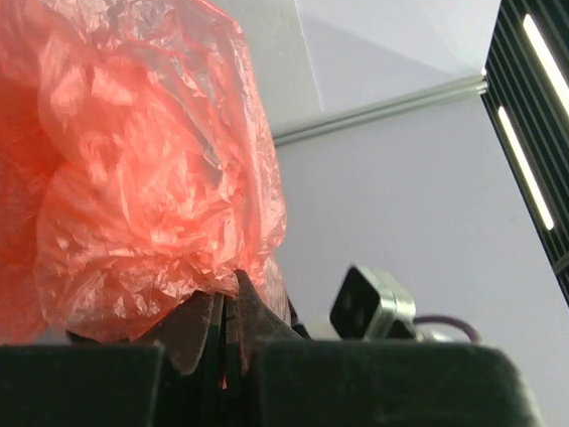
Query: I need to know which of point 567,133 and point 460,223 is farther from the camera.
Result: Point 567,133 is deeper.
